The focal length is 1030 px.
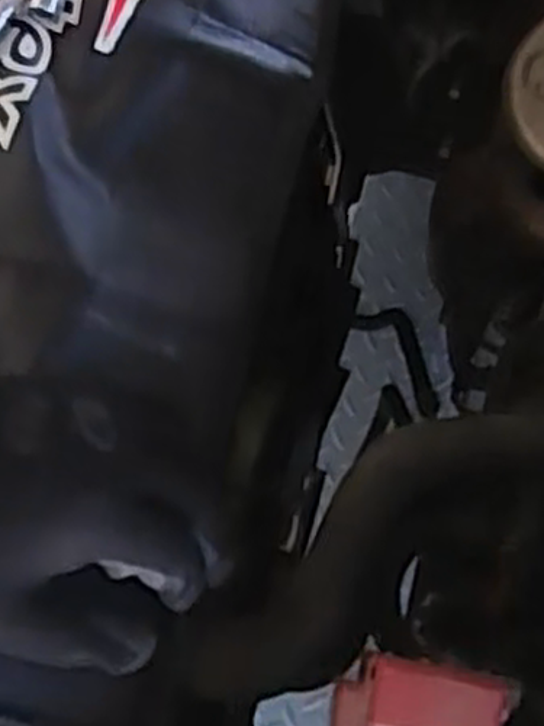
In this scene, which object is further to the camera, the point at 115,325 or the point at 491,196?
the point at 491,196

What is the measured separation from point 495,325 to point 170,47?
459 mm

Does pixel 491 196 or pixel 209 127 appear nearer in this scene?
pixel 209 127

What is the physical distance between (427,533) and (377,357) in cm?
60.8

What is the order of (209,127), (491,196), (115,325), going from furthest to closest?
(491,196)
(209,127)
(115,325)

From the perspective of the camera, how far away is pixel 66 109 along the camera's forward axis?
55.9cm

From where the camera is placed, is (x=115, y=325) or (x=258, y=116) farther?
(x=258, y=116)

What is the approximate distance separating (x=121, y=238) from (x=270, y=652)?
8.66 inches

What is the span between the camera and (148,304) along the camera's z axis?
53.6cm

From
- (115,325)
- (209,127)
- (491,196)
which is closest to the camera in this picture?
(115,325)

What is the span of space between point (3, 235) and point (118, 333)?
7.7 centimetres

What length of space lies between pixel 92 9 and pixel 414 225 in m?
0.872

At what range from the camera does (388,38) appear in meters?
1.200

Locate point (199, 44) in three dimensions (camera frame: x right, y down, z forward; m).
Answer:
(-0.043, -0.185, 0.584)

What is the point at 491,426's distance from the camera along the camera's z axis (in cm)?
58.7

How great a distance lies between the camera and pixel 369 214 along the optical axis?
143.3 cm

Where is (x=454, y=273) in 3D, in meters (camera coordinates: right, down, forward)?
(0.168, -0.082, 0.941)

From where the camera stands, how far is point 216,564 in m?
0.495

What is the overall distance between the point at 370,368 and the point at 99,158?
823mm

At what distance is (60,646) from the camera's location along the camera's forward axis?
442 millimetres

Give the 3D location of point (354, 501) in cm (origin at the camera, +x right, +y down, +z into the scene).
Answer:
(4.5, 7.2, 57.2)

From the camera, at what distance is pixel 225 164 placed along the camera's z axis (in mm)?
602

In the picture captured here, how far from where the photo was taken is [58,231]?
0.527 metres
